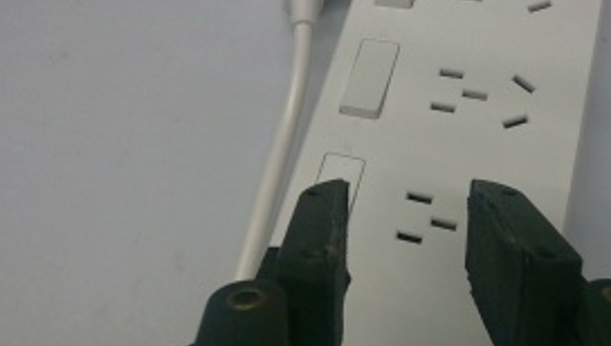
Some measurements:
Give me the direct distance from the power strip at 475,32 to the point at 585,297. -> Approximately 0.113 m
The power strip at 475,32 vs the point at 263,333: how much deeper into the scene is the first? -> Approximately 0.092 m
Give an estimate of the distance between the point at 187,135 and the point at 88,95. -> Approximately 0.055 m
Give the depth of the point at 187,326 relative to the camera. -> Approximately 0.179 m
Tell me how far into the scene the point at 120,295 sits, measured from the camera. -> Approximately 0.190 m
